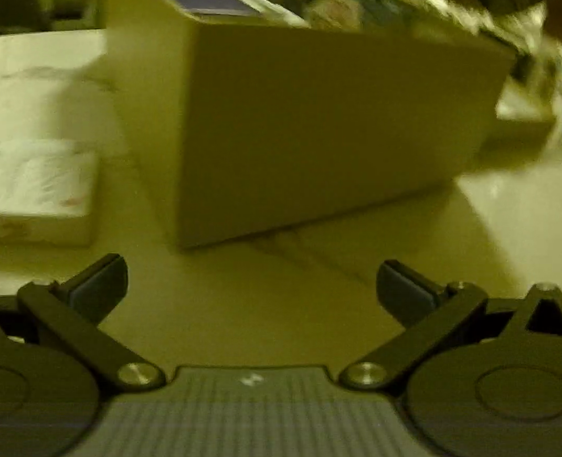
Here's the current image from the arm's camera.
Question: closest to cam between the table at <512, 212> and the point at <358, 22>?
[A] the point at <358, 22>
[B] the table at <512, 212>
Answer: B

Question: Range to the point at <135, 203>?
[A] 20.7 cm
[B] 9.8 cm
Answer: A

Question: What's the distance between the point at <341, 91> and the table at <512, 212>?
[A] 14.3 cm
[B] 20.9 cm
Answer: B

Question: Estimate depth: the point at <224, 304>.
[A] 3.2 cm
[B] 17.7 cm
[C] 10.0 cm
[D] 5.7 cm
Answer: B

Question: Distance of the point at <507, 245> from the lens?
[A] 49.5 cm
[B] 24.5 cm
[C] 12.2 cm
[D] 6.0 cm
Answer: B

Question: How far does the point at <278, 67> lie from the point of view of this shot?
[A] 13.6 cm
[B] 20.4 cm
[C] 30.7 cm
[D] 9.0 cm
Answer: A

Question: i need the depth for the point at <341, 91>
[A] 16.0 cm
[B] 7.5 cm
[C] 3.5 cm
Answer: A

